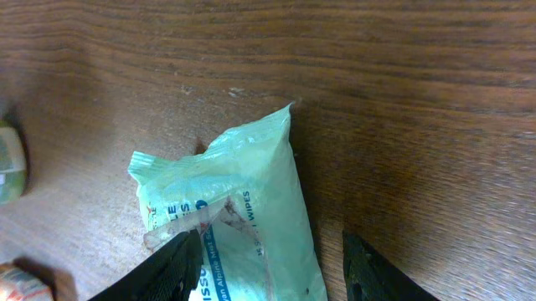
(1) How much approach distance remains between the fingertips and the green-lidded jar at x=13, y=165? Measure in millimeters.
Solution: About 100 millimeters.
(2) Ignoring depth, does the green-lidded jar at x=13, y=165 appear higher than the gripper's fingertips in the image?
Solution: Yes.
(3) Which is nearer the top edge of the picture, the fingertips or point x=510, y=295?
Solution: The fingertips are nearer the top of the picture than point x=510, y=295.
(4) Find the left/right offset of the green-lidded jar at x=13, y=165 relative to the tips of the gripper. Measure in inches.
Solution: Just about 7 inches to the left.
